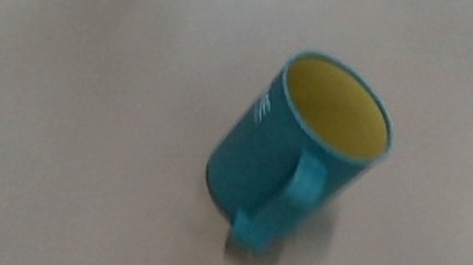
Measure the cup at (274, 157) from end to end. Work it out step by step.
True span ≈ 12.0 cm
Opposite edges: (217, 204), (366, 84)
Span in the image = sqrt((366 - 217)^2 + (204 - 84)^2) = 191 px
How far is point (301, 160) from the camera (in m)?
0.379
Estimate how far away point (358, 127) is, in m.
0.420
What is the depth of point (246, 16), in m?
0.577
